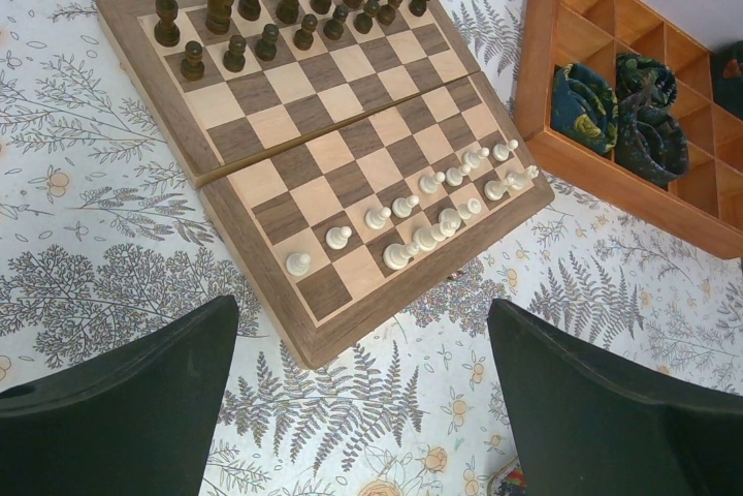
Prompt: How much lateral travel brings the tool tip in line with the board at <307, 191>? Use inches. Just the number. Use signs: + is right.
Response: -1.8

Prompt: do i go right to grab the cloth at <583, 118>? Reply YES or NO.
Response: YES.

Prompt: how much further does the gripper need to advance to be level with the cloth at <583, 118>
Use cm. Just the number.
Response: 27.1

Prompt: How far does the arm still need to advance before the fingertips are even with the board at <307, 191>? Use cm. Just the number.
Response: 15.9

